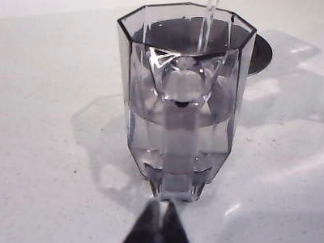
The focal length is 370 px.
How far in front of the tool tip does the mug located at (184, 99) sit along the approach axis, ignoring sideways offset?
9.0 centimetres
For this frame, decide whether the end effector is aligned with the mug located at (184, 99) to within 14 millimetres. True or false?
false
